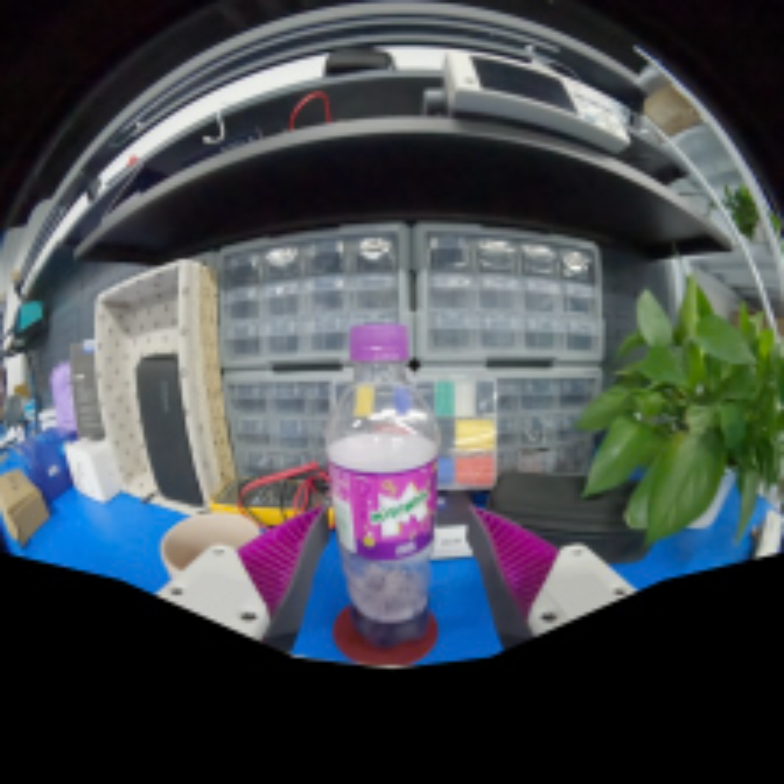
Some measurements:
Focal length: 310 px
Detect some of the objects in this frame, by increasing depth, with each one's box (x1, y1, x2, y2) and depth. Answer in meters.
- purple cap plastic bottle: [350, 322, 410, 364], 0.140 m
- beige bowl: [161, 514, 259, 578], 0.213 m
- black case: [486, 472, 648, 564], 0.262 m
- black case: [136, 354, 203, 504], 0.312 m
- clear plastic drawer cabinet: [413, 224, 606, 364], 0.364 m
- clear plastic drawer cabinet: [217, 224, 410, 368], 0.376 m
- clear plastic drawer cabinet: [416, 368, 602, 490], 0.395 m
- clear plastic drawer cabinet: [224, 371, 350, 480], 0.413 m

